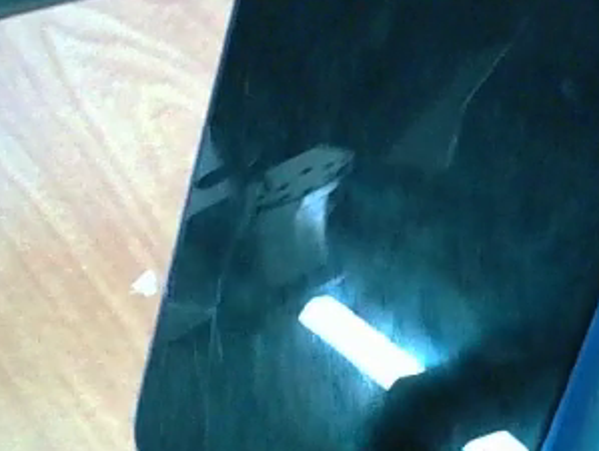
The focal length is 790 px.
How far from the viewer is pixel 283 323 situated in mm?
115

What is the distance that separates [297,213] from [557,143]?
0.04 metres

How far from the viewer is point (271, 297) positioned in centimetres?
11.7

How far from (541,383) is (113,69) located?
0.446ft

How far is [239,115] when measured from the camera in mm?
119

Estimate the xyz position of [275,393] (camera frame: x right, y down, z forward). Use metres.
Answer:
(-0.003, 0.025, 0.117)

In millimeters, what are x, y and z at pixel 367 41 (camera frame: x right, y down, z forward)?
(9, -24, 103)

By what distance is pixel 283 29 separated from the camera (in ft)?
0.37

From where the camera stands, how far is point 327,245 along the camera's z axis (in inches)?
4.32

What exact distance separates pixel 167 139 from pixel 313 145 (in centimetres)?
7.2

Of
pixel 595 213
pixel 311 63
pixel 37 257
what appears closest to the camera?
pixel 595 213

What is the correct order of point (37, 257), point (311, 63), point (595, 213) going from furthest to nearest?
point (37, 257) > point (311, 63) > point (595, 213)

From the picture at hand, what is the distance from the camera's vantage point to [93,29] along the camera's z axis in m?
0.20

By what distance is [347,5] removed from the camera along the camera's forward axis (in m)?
0.10

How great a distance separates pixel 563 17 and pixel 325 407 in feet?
0.20

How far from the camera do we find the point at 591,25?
8.4 cm

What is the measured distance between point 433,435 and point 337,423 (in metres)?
0.01

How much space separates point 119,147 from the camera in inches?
7.45

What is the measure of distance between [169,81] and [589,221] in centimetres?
11.1

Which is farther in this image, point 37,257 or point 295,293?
point 37,257

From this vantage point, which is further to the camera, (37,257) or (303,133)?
(37,257)

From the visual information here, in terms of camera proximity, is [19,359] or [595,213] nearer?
[595,213]

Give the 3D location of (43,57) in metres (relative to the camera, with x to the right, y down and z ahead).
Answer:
(-0.066, -0.044, 0.217)
